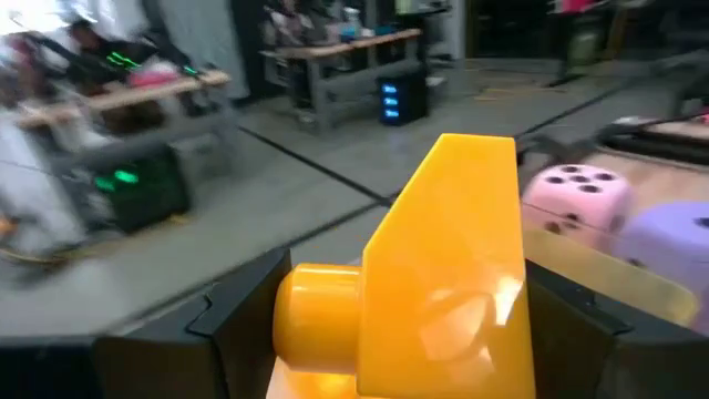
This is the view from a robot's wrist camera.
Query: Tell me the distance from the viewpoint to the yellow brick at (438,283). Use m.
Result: about 0.074 m
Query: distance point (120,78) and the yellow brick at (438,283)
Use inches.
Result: about 121.3 in
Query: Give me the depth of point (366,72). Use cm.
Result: about 343.0 cm
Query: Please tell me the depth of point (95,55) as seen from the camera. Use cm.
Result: about 243.0 cm
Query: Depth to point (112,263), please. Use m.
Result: about 2.153 m
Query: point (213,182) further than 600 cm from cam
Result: nope
